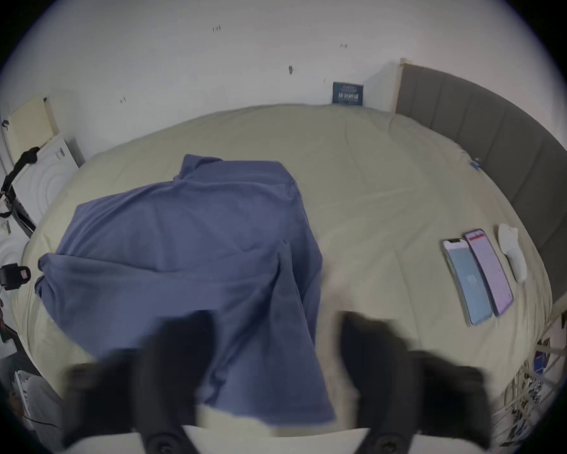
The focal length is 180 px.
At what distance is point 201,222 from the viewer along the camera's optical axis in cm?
23.9

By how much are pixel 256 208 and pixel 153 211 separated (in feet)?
0.608

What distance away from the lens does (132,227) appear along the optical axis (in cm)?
24.1

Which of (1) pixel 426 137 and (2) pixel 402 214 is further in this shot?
(1) pixel 426 137

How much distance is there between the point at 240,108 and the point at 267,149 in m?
0.536

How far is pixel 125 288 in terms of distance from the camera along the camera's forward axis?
18.4cm

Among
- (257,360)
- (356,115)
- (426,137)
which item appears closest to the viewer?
(257,360)

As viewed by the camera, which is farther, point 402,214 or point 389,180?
point 389,180

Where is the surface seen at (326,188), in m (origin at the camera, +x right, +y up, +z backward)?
(0.070, 0.063, -0.289)

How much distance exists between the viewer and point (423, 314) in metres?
0.155

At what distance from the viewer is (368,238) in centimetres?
22.6

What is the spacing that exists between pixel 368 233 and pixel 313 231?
0.077 m

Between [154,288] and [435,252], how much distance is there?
397 millimetres

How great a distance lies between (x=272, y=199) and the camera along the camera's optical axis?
0.835 ft

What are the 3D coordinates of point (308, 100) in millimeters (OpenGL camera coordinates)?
(133, 672, -809)

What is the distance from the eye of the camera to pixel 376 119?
0.565 metres

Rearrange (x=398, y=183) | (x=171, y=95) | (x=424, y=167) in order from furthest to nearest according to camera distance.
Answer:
1. (x=171, y=95)
2. (x=424, y=167)
3. (x=398, y=183)

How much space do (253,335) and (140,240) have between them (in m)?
0.222

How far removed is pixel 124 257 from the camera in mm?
205

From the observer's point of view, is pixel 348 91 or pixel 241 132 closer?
pixel 241 132

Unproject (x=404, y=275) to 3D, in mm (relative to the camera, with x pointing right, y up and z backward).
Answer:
(151, -59, -190)

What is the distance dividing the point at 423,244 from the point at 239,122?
0.635m

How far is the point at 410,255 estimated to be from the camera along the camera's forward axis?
0.675ft
